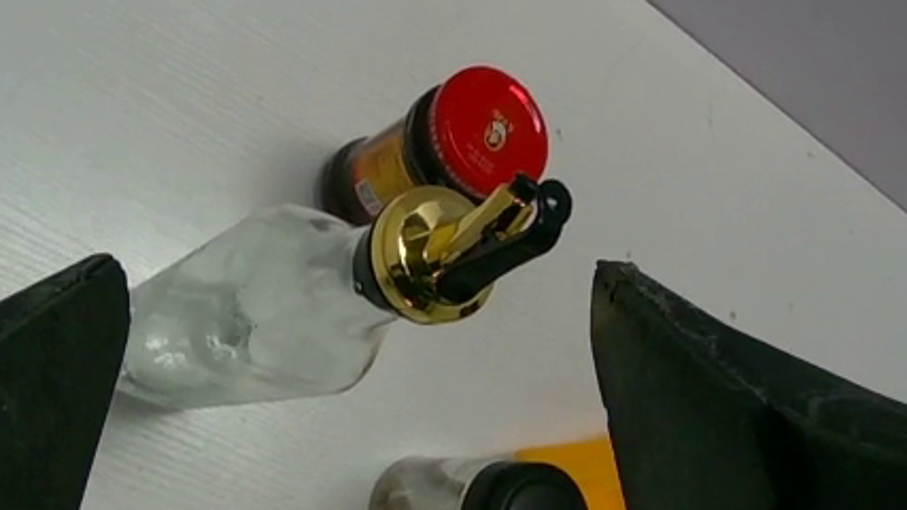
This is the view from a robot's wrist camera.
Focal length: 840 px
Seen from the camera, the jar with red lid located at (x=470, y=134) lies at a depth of 0.388 m.
